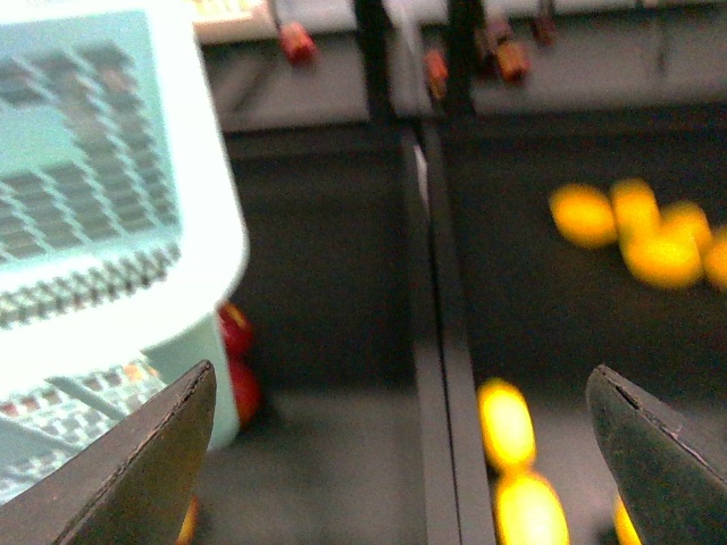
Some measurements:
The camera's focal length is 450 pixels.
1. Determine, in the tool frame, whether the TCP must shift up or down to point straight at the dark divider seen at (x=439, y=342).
You'd move down.
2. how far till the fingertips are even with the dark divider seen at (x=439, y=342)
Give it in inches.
Approx. 13.5 inches.
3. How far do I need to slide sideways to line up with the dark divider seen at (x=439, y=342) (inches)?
From here, 3.1 inches to the right.
